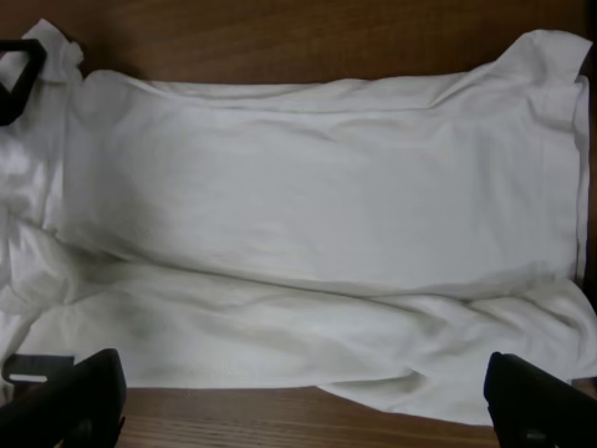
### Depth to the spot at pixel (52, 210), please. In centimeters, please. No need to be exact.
About 44cm

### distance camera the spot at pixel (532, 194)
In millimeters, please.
About 296mm

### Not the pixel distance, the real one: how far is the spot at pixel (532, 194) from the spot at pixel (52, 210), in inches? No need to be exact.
About 18in

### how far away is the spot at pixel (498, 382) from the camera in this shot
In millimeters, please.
About 89mm

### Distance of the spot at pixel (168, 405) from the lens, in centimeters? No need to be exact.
About 40cm

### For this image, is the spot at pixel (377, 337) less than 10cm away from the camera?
No

